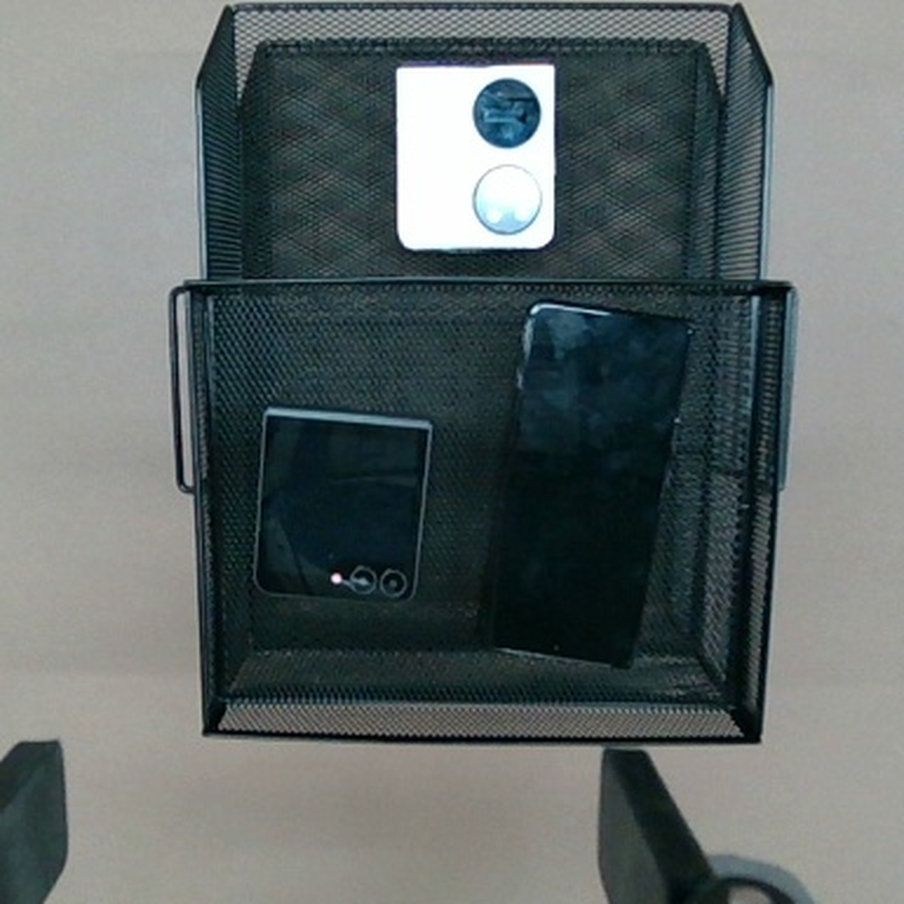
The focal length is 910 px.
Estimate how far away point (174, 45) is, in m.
0.50
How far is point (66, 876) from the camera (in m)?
0.58
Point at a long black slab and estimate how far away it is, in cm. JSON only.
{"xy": [588, 484], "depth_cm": 40.5}
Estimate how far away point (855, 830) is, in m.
0.56
